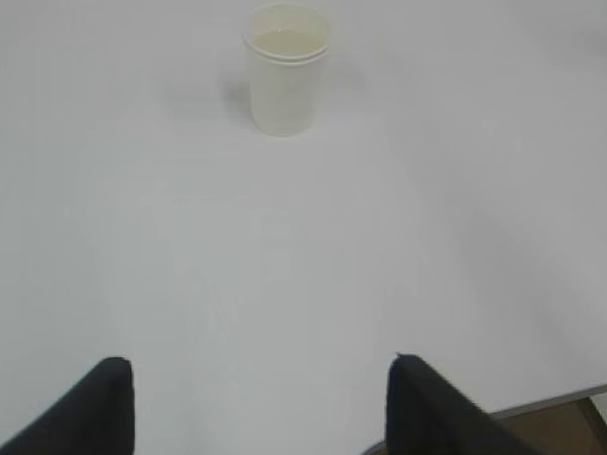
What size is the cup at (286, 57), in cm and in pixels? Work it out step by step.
Real size: about 10.5 cm
Opposite edges: (286, 4), (286, 135)
Size in pixels = 135 - 4 = 131 px
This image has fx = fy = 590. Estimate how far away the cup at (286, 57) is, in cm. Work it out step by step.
Distance from the camera = focal length * real size / size in pixels = 590 * 10.5 / 131 = 47.3 cm
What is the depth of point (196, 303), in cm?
40.3
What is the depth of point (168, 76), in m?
0.562
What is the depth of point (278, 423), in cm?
35.1
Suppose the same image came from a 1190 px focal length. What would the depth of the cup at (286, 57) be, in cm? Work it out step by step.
Distance from the camera = focal length * real size / size in pixels = 1190 * 10.5 / 131 = 95.4 cm
